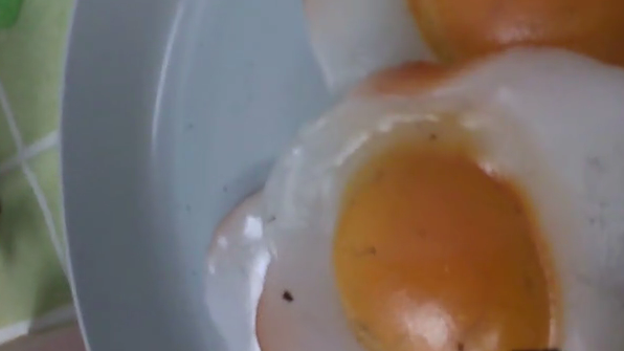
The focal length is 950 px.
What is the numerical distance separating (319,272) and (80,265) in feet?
0.221

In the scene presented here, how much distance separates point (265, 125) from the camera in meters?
0.179

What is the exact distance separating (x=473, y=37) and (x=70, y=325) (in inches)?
5.52

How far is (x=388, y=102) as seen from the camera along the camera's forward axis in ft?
0.461

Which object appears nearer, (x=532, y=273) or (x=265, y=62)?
(x=532, y=273)

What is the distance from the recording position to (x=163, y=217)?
0.200 metres

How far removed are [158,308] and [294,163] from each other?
0.066 m

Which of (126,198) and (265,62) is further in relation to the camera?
(126,198)

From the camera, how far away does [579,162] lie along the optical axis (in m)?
0.121

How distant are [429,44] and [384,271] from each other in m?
0.035

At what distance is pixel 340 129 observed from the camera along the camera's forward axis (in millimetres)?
146

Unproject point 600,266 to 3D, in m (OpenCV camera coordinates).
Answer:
(0.036, 0.012, 0.120)

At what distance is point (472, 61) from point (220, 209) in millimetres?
74

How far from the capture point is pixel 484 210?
13.0 centimetres

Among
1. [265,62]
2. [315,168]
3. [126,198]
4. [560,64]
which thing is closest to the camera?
[560,64]

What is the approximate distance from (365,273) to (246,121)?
51mm

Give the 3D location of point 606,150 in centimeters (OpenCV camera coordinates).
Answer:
(3.7, -0.3, 11.8)

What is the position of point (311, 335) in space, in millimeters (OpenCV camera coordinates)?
(0, 26, 155)

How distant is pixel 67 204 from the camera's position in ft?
0.639

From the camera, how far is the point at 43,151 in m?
0.235

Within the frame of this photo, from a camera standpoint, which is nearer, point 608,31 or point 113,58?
point 608,31

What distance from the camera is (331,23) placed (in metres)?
0.156

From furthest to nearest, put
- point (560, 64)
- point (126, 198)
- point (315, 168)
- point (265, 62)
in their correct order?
point (126, 198)
point (265, 62)
point (315, 168)
point (560, 64)
